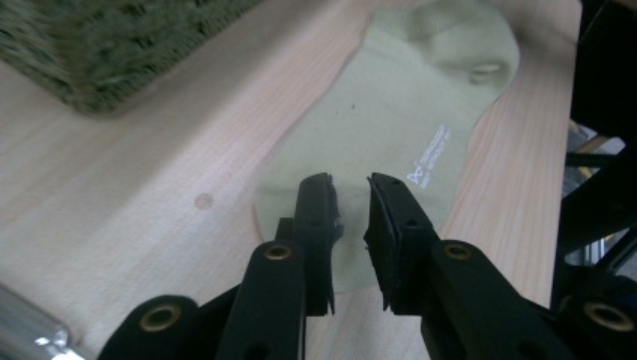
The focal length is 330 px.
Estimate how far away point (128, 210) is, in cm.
10.9
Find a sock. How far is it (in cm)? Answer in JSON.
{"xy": [427, 72], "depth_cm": 19.3}
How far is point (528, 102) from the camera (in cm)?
21.6
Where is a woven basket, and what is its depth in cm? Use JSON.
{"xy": [92, 47], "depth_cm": 9.6}
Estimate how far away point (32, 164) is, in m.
0.105
